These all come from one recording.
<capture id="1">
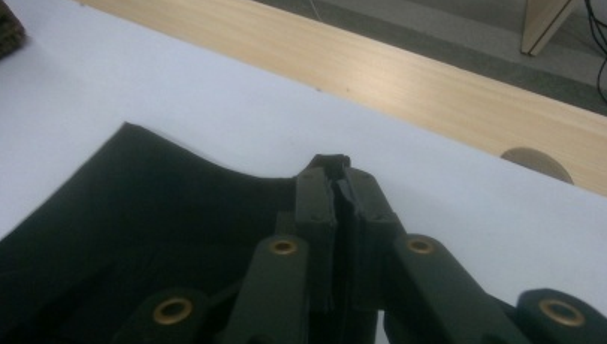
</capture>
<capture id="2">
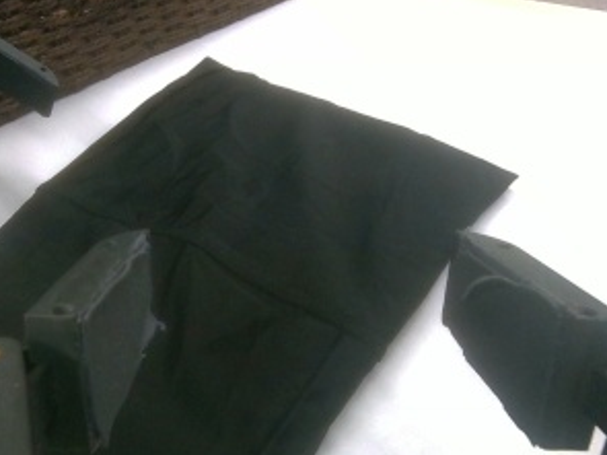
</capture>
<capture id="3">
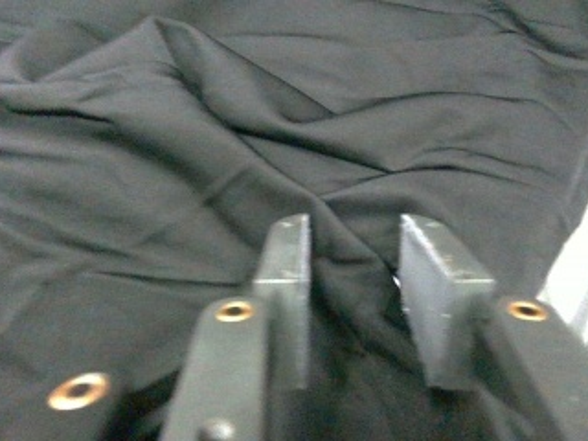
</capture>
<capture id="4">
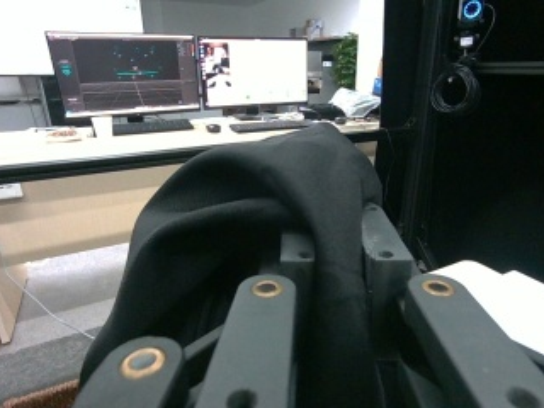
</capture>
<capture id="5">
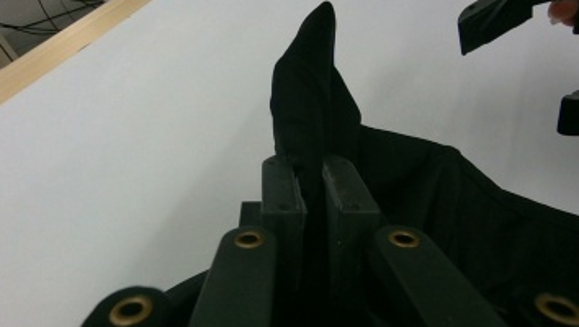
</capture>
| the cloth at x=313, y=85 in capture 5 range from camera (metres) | 0.13 |
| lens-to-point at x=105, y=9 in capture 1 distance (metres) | 0.28 |
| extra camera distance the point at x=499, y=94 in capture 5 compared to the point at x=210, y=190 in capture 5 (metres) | 0.05 |
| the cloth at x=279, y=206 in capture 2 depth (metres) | 0.26 |
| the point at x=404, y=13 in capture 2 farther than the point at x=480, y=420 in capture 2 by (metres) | 0.29 |
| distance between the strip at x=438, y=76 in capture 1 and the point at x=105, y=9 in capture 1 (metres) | 0.29 |
